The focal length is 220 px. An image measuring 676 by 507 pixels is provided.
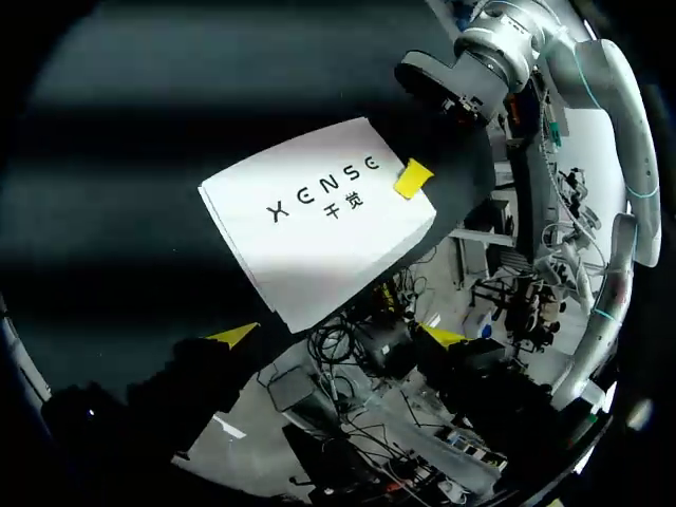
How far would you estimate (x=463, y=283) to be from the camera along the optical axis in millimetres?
1878

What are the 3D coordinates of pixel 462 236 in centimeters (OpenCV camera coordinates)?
(92.6, -9.1, 151.2)

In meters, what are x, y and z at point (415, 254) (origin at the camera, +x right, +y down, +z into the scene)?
(0.127, 0.010, 0.358)

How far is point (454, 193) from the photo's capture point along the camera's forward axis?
15.67 inches

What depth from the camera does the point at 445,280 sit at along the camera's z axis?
69.11 inches

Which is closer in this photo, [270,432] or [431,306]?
[270,432]

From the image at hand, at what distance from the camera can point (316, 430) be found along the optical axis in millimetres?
856

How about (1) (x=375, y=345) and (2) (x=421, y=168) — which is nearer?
(2) (x=421, y=168)

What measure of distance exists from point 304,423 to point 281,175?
110.3 centimetres

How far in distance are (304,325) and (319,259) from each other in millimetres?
53

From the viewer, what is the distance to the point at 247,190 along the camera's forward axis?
0.167 metres

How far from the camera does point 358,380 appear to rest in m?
1.029

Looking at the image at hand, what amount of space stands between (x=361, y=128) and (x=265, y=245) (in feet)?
0.531

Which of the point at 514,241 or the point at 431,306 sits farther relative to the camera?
the point at 431,306

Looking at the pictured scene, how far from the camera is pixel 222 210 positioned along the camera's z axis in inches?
6.20

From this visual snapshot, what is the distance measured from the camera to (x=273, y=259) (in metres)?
0.162

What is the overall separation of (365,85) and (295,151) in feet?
0.609

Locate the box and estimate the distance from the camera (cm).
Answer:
(316, 217), 17.9 cm
